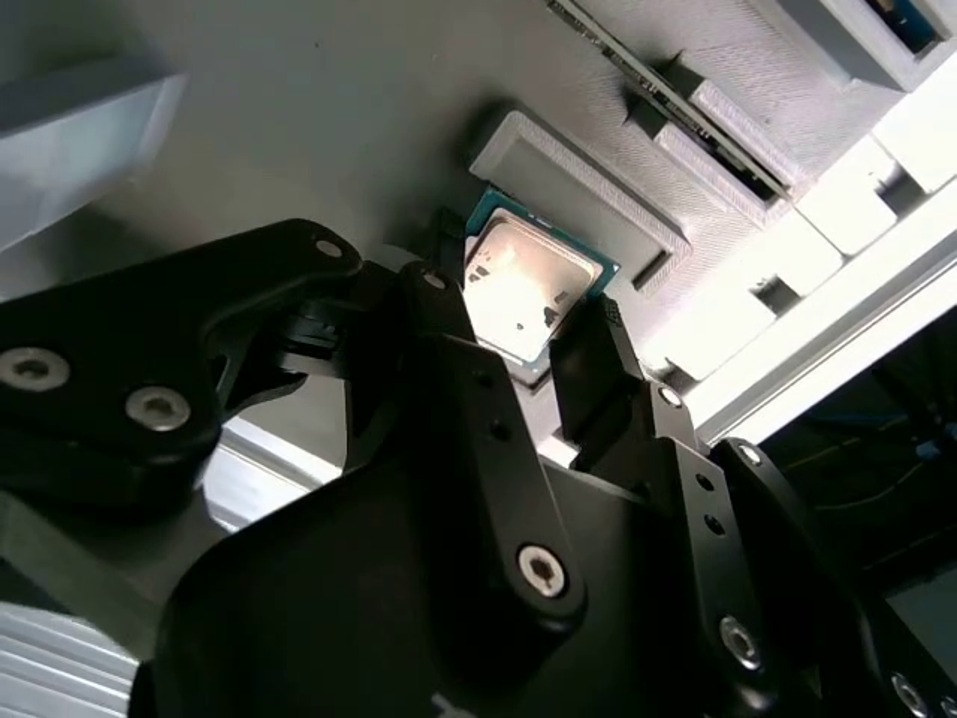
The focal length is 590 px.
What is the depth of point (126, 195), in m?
0.158
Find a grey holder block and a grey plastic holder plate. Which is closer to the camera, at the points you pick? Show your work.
Grey holder block: at (81, 127), depth ≈ 11.6 cm
Grey plastic holder plate: at (533, 165), depth ≈ 14.0 cm
Compare the depths: 11.6 < 14.0
Closer: grey holder block
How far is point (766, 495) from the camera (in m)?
0.109
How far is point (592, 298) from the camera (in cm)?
15.1
